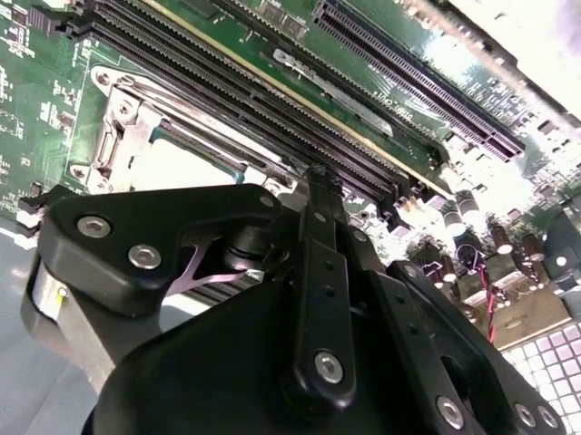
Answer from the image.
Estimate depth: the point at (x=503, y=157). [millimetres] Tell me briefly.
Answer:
Estimated at 132 millimeters.
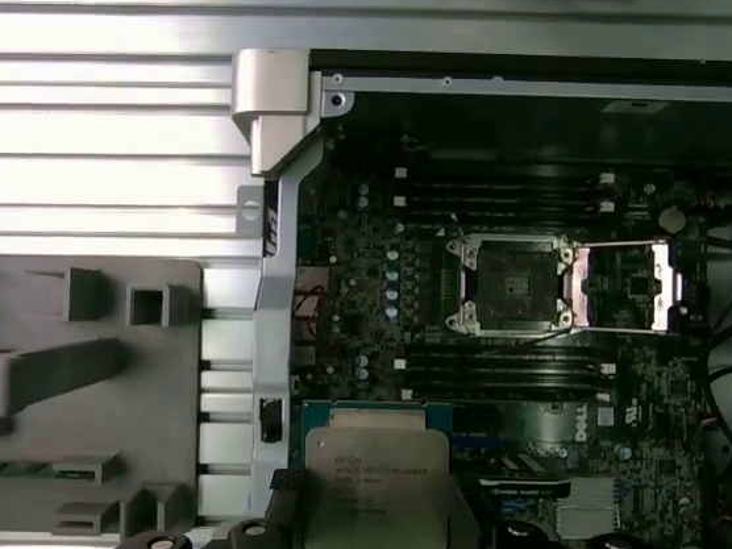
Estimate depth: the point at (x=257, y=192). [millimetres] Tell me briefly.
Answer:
Estimated at 249 millimeters.
